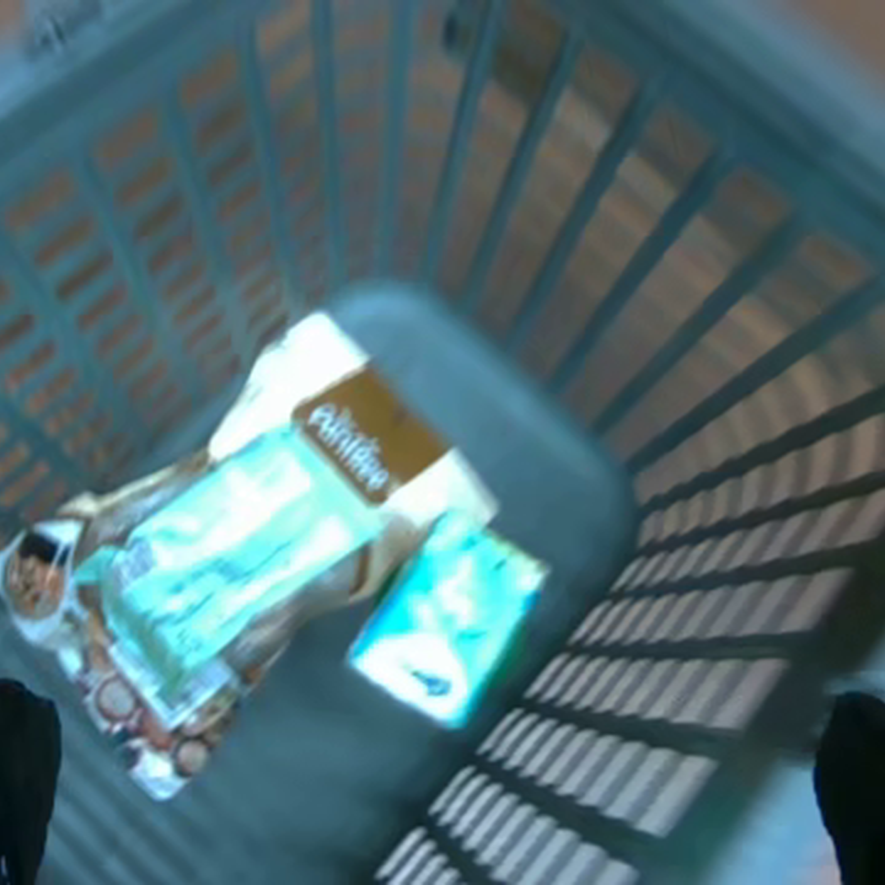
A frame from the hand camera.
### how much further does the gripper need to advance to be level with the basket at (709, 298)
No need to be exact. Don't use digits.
Twenty-five centimetres

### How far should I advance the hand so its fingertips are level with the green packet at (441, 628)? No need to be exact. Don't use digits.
Nineteen centimetres

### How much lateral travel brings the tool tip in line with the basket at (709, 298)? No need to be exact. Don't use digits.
Right: eleven centimetres

